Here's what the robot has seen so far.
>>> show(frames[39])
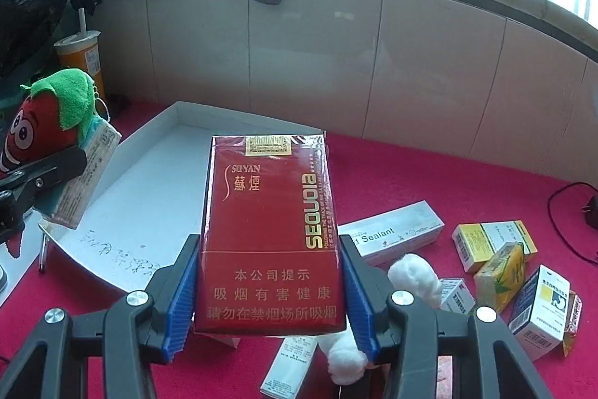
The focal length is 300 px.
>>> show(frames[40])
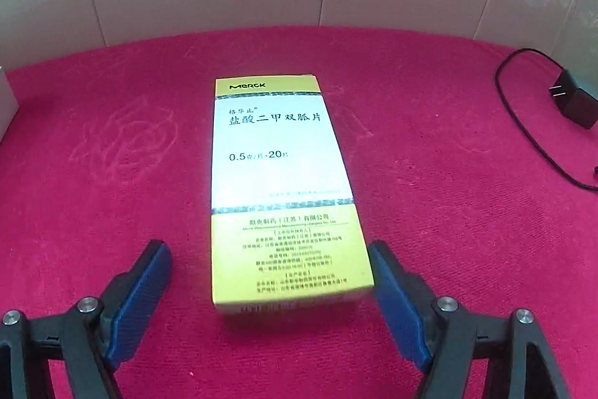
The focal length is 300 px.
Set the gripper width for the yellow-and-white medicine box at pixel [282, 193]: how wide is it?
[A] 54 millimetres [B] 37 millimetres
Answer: A
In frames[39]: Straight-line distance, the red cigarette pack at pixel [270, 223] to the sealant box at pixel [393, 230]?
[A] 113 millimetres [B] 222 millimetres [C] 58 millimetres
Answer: B
